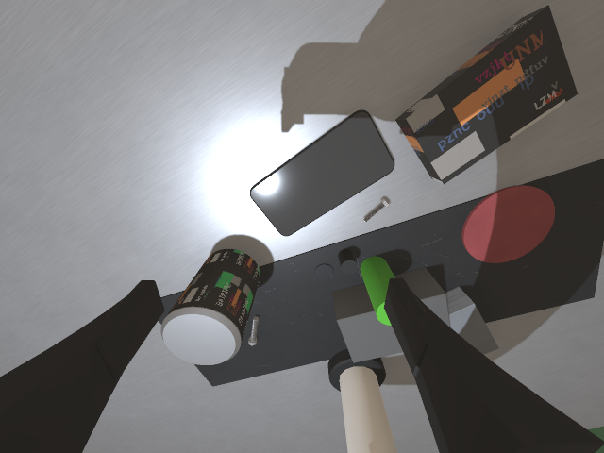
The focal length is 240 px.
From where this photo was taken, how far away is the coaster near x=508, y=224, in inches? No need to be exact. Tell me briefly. Maybe 11 inches.
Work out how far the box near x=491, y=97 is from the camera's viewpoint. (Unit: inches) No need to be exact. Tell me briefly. 8 inches or so.
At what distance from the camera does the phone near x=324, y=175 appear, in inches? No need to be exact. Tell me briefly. It's roughly 10 inches from the lens.
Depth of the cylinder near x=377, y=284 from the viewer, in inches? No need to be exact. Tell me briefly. It's about 10 inches away.
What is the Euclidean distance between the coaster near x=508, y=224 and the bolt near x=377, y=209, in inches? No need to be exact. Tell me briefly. Looks like 6 inches.
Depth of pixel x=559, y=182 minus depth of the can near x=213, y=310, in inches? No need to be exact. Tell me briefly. My estimate is 2 inches.
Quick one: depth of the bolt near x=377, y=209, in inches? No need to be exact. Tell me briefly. Roughly 11 inches from the viewpoint.
